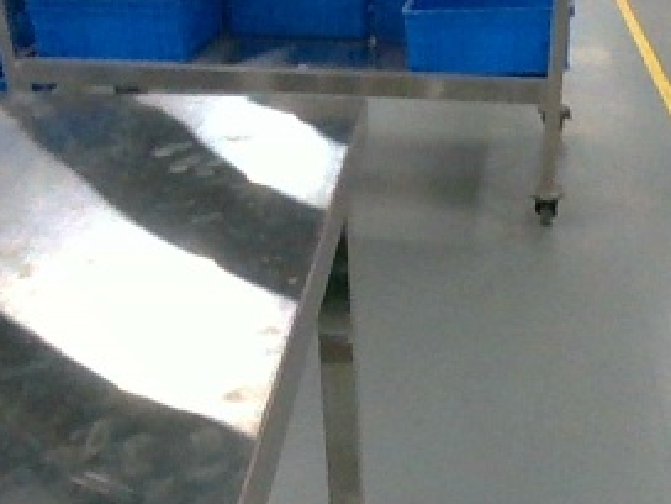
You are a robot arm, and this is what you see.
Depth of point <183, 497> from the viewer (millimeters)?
435 mm
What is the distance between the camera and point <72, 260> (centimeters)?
67.6 cm
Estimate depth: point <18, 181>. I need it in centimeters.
82.1 cm
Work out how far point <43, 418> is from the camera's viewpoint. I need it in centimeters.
50.1 cm
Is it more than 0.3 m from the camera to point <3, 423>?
yes
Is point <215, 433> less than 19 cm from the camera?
no
